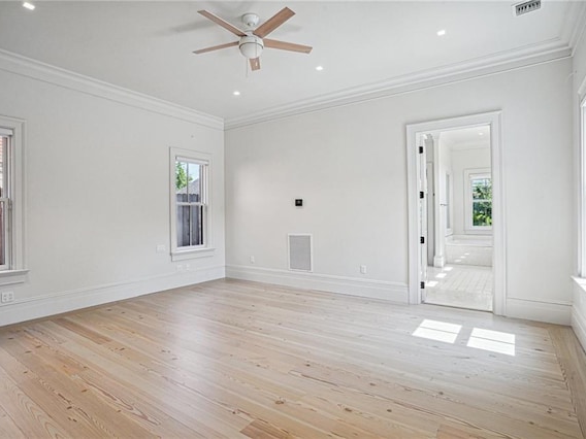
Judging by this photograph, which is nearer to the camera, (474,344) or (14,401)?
(14,401)

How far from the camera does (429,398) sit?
2.27 meters

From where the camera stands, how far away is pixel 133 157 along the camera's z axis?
16.4ft

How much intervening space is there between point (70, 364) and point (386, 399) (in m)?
2.49

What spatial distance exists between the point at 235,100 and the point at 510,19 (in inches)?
144

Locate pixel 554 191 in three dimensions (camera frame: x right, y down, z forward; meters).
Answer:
(2.80, -0.31, 3.79)

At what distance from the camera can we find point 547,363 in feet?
9.21

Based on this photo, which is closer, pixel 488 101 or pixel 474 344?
pixel 474 344

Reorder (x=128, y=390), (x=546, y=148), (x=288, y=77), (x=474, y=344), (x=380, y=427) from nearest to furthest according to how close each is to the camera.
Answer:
(x=380, y=427), (x=128, y=390), (x=474, y=344), (x=546, y=148), (x=288, y=77)

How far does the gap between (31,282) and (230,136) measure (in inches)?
157

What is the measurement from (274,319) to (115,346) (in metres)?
1.67

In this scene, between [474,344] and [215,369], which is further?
[474,344]

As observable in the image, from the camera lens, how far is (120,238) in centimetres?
483

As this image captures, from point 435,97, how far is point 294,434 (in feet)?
13.8

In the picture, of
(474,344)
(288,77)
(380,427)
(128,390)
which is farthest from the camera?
(288,77)

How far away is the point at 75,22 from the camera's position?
10.2ft

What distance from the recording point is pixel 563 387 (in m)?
2.41

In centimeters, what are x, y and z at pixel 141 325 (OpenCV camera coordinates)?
(-169, 118, 375)

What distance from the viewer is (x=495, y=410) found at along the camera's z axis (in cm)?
214

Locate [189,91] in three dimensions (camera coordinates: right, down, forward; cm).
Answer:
(-153, -189, 497)

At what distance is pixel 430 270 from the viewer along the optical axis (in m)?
7.45

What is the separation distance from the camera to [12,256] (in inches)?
149

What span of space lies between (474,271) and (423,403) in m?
5.89
